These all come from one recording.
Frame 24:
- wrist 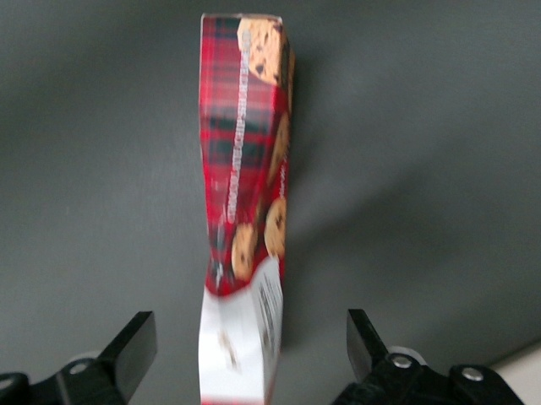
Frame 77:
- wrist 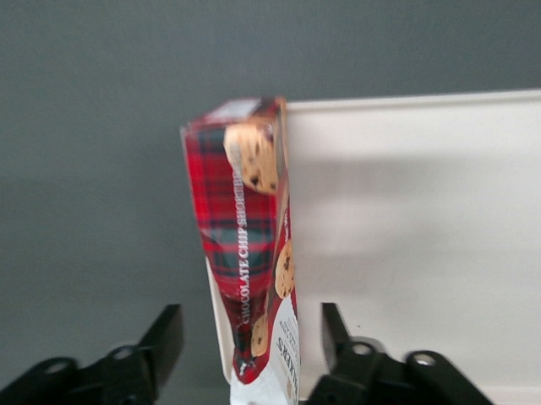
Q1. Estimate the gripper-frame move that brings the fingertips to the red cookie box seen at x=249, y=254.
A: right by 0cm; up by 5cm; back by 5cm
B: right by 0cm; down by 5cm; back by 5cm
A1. A

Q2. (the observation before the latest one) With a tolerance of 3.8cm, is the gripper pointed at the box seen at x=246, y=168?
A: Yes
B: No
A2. B

